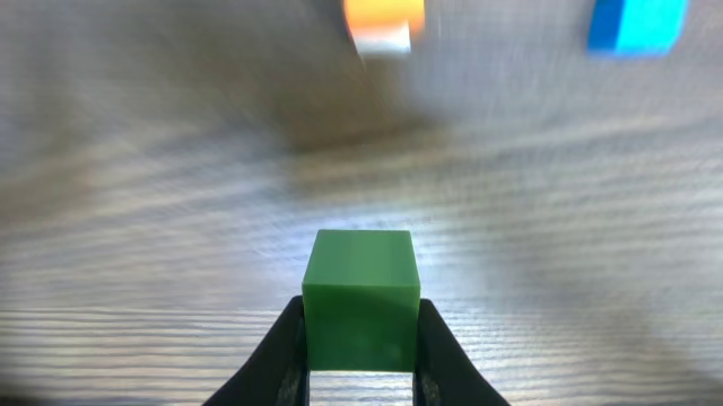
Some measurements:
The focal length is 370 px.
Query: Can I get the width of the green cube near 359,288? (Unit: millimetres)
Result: 24 mm
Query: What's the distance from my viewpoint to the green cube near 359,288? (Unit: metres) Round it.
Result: 0.08 m
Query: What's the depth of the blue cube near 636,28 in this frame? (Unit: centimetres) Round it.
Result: 17 cm
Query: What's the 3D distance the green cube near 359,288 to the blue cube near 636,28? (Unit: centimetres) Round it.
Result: 18 cm
